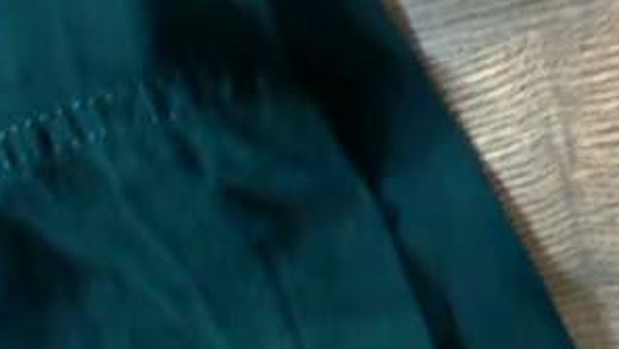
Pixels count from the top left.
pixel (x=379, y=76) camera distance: 150mm.
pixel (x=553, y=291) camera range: 140mm.
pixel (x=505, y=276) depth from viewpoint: 144mm.
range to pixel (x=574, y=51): 131mm.
